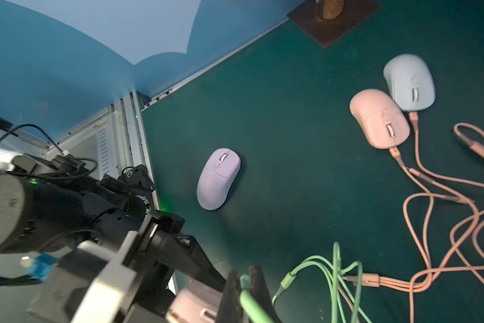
* **object length the pale blue mouse at (x=409, y=82) (millimetres):** 100
* **grip width for the lilac mouse at (x=218, y=179) (millimetres):** 60
* **viewer distance to the lilac mouse at (x=218, y=179) (millimetres):** 411
* **camera range to the pale blue mouse at (x=409, y=82) (millimetres):** 379
